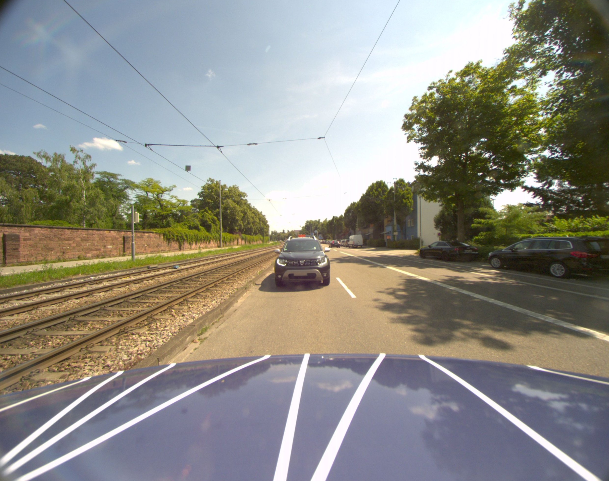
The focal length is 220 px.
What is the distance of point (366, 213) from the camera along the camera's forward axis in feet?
147

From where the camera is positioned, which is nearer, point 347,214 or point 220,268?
point 220,268

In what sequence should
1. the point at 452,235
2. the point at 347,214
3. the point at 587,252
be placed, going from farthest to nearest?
1. the point at 347,214
2. the point at 452,235
3. the point at 587,252

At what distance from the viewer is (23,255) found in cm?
1165

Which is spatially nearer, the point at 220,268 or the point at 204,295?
the point at 204,295

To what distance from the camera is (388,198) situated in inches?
1449

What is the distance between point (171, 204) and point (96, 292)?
138ft

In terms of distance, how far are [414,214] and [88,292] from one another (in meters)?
38.7

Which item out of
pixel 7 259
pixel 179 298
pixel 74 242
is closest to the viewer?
pixel 179 298

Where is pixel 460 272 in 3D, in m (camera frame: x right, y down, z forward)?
(7.58, 1.56, 10.69)

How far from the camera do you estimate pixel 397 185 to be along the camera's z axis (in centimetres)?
3583

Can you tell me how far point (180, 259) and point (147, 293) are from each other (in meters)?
9.10

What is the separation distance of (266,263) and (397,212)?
26116 mm

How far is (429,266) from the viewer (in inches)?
516

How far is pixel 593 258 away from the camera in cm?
778

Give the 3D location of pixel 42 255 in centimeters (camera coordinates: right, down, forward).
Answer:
(-1433, 82, 1242)

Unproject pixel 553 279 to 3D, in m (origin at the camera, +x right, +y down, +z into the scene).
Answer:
(9.89, 1.55, 8.69)

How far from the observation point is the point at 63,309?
5.61 metres

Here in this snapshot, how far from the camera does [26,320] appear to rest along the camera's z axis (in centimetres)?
495

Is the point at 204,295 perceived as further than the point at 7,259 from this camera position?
No

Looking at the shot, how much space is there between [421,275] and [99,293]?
11.6 meters

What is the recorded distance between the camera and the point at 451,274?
993cm

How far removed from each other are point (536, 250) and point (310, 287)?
38.6ft
